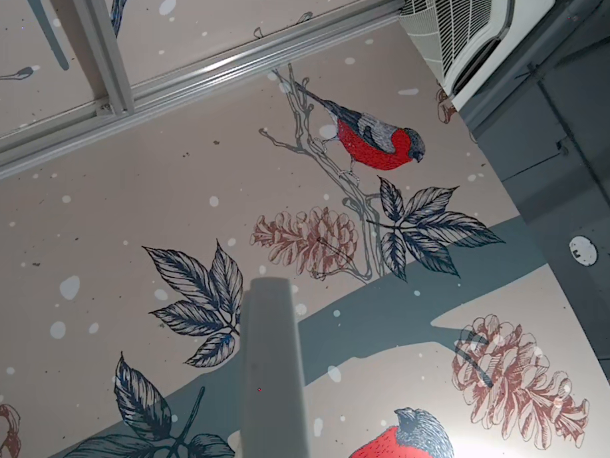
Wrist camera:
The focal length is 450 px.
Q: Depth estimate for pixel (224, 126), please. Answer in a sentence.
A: I'd estimate 77.2 cm.
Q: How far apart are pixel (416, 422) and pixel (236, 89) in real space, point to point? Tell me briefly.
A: Somewhere around 58.9 cm.
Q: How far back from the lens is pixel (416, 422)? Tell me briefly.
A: 66.8 cm from the camera.
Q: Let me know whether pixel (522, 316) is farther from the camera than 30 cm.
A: Yes.
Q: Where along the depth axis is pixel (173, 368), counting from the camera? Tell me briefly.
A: Roughly 63.0 cm.
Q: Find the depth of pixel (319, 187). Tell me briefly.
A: About 75.8 cm from the camera.
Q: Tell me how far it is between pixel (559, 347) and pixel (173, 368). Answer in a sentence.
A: It comes to 60.4 cm.
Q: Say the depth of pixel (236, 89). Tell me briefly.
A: About 80.0 cm from the camera.
